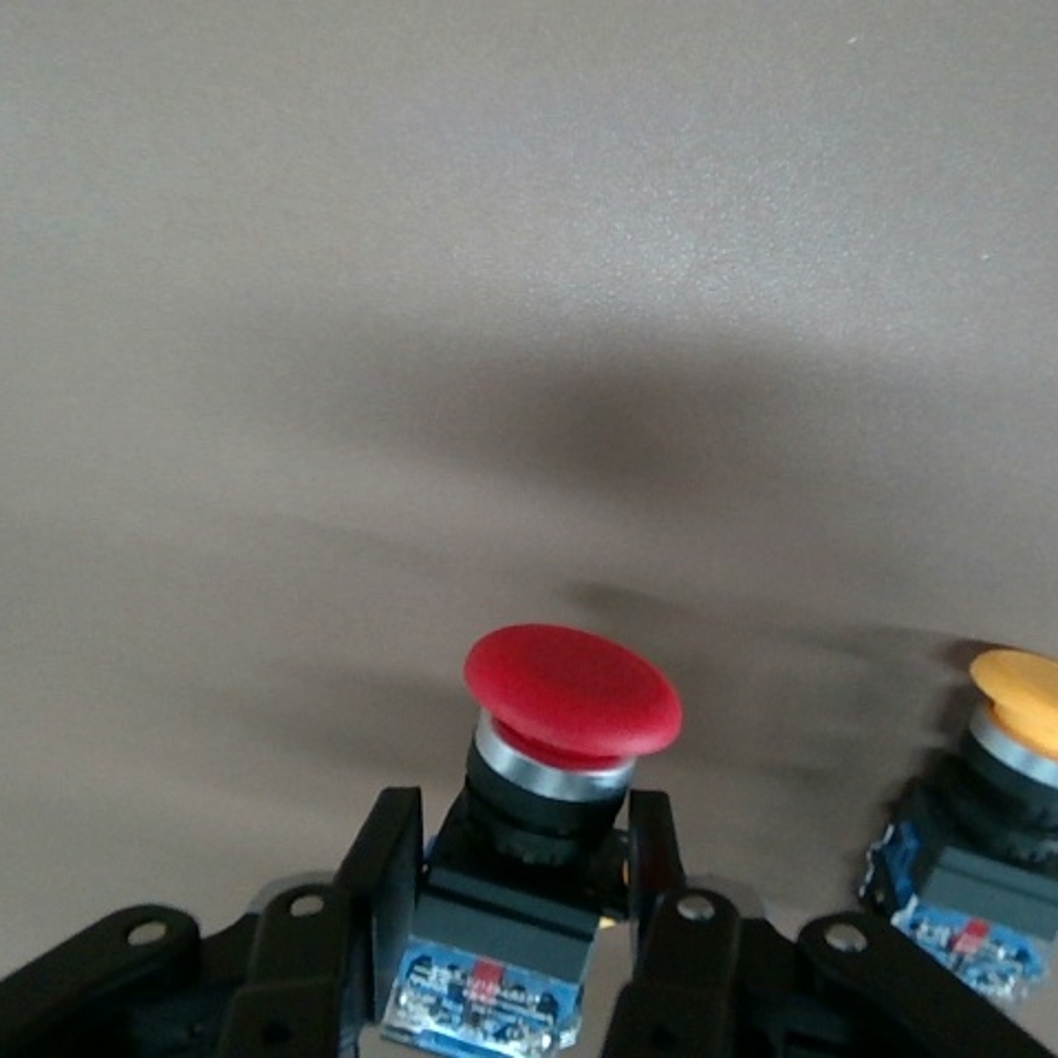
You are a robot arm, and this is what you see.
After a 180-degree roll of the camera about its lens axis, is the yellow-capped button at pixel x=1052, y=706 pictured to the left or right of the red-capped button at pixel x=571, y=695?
left
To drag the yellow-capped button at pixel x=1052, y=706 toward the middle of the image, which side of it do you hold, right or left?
left
